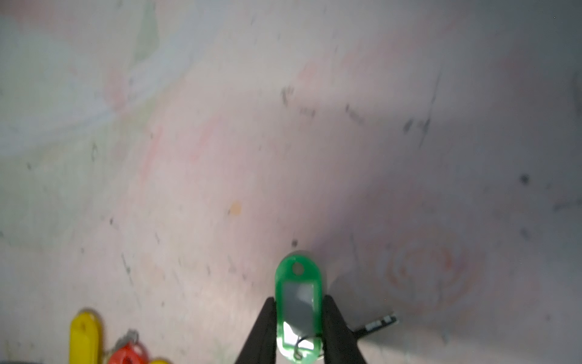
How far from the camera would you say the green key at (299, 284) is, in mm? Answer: Close to 93 millimeters.
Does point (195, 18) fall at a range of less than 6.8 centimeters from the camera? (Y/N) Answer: N
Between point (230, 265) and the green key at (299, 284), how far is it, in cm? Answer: The distance is about 3.6 centimeters.
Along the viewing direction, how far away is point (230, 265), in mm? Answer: Depth: 104 millimeters.
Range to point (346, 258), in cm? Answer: Maybe 9.4 centimeters.
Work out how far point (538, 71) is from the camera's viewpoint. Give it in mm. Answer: Estimated at 76 millimeters.
